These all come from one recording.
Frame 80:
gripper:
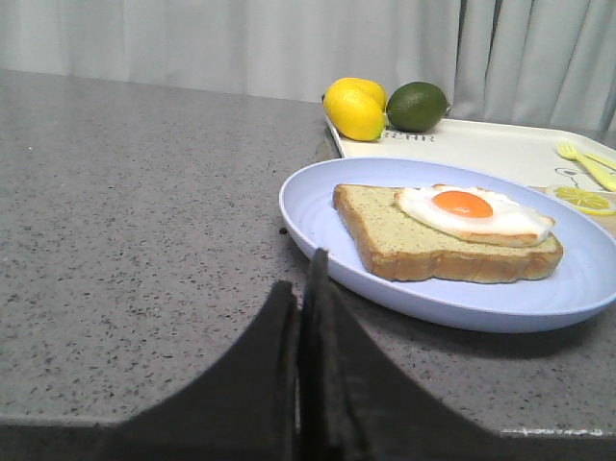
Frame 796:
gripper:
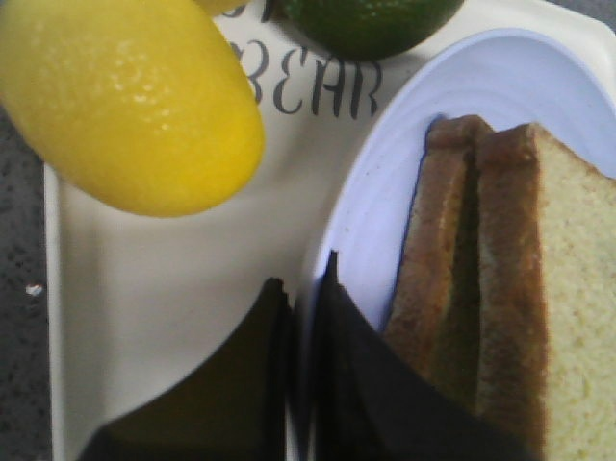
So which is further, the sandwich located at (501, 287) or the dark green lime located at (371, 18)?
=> the dark green lime
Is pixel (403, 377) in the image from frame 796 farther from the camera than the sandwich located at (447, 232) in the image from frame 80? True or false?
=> false
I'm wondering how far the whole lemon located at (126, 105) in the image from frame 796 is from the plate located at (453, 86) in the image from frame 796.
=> about 4.6 inches
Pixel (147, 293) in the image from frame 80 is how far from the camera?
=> about 10.0 inches
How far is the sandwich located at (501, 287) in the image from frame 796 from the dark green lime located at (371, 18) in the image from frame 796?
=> about 4.3 inches
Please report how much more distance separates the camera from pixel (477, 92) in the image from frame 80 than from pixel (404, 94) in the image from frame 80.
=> about 6.4 inches
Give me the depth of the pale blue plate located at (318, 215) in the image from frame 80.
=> about 13.9 inches
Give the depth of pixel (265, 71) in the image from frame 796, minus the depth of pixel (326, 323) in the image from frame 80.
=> 4.4 inches
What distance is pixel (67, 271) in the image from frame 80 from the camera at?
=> about 10.4 inches
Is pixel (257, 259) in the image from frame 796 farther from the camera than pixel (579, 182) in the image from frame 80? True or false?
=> false
